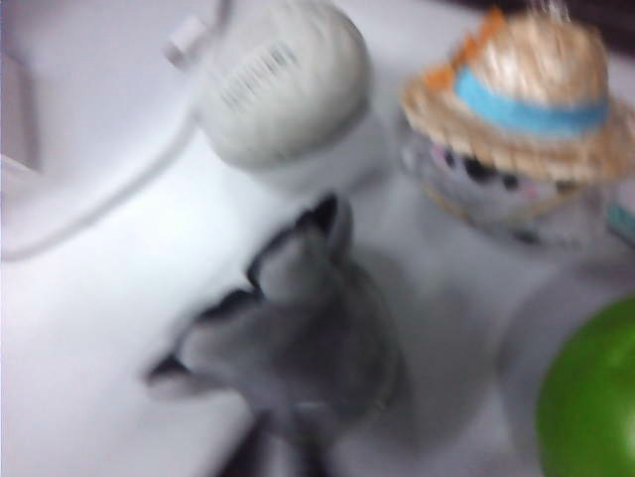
At what distance from the camera does point <488, 340> appear?

approx. 159 millimeters

Guess how far point <367, 274> is from the lens.

approx. 175 millimeters

Camera distance of point <371, 89>?

approx. 198 millimeters

How far back from the lens is point <475, 383>?

approx. 157 millimeters

More than 250 millimeters between the camera and point <458, 357>? Reply YES or NO.

NO

Determine the distance from point <23, 155> to point <367, 274>.

approx. 178 millimeters

Estimate the camera's range to point <38, 152>.

approx. 230 millimeters

